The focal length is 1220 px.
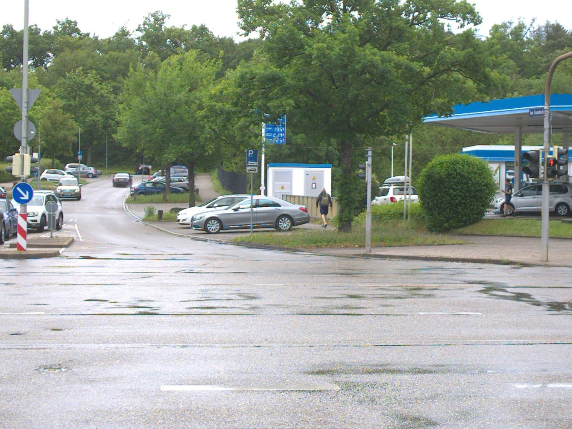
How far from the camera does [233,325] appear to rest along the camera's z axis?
1568 centimetres

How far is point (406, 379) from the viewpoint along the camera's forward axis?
1111cm

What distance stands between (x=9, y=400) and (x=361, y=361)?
12.4 ft

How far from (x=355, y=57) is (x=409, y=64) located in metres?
1.68

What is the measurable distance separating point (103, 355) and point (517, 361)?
13.6 ft

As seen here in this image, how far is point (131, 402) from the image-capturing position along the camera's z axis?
966cm

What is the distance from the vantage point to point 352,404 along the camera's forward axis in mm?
9653

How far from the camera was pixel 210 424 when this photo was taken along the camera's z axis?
347 inches

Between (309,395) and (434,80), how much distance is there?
31.3 m

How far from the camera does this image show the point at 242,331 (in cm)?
1490

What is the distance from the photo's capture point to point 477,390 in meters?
10.5

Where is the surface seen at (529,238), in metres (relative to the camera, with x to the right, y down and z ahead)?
(8.24, 0.81, 41.61)

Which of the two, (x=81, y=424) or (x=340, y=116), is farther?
(x=340, y=116)

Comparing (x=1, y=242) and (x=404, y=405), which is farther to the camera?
(x=1, y=242)

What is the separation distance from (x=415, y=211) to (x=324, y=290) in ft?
92.0

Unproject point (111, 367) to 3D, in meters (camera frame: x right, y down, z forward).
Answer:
(-1.65, 1.43, 11.56)

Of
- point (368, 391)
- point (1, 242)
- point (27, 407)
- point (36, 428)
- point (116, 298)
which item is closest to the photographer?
point (36, 428)

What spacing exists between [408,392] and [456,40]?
3035 cm

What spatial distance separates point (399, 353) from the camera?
12.7 m

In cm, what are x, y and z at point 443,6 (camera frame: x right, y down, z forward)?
(515, -676, 4013)

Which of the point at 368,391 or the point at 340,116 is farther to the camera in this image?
the point at 340,116

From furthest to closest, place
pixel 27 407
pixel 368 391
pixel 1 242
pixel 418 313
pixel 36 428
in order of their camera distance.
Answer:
pixel 1 242 > pixel 418 313 > pixel 368 391 > pixel 27 407 > pixel 36 428

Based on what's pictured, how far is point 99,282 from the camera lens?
23057 mm
